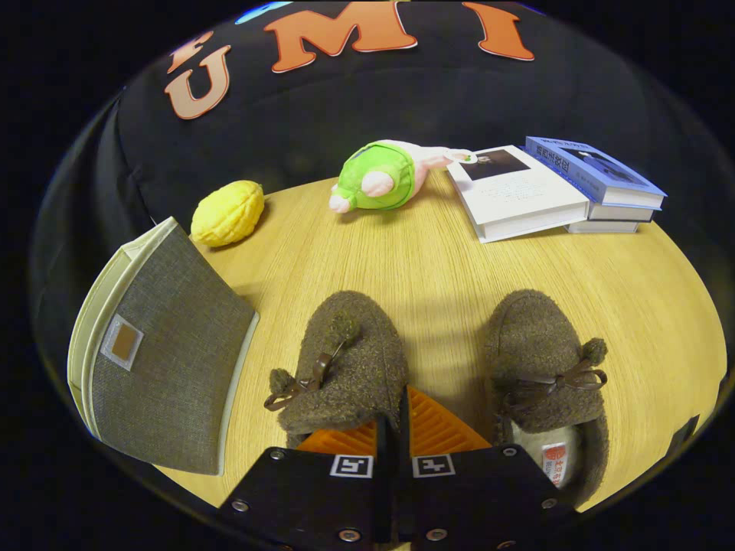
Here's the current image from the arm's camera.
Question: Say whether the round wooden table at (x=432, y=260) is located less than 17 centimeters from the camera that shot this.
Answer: nope

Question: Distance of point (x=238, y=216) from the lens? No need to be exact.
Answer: 43 centimeters

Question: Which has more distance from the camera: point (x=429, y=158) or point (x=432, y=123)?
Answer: point (x=432, y=123)

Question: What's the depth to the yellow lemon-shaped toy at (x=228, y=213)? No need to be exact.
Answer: 42 centimeters

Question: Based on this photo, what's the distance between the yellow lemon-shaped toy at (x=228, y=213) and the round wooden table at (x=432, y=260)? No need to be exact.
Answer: 39 centimeters

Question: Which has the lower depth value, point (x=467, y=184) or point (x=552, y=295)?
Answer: point (x=552, y=295)

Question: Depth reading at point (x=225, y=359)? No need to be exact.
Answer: 23 centimeters

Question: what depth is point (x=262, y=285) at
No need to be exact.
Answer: 35 centimeters

